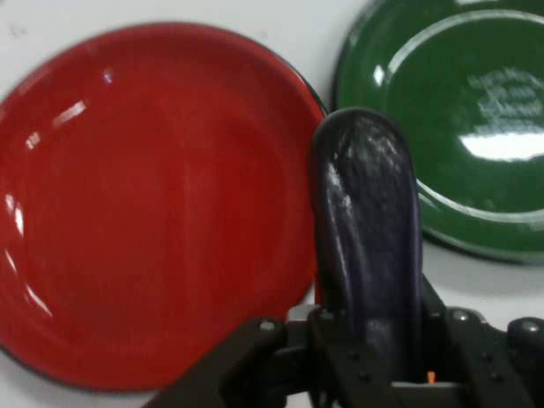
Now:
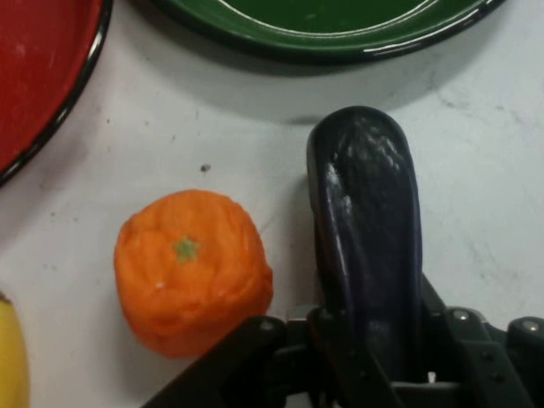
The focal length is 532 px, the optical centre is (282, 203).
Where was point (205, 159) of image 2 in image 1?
hidden
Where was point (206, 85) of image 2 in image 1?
hidden
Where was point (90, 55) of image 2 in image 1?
hidden
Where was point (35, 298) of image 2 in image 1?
out of view
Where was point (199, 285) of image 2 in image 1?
out of view
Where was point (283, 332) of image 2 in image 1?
on the gripper
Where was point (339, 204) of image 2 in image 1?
moved
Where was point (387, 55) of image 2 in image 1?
out of view
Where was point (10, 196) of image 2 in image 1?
hidden
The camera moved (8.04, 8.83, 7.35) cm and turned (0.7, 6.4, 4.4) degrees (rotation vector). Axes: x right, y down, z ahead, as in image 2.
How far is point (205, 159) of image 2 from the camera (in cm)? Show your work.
Match in image 1: hidden, so can't triangulate
Estimated depth ≈ 24.9 cm
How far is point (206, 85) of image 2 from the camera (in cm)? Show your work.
Match in image 1: hidden, so can't triangulate
Estimated depth ≈ 26.3 cm
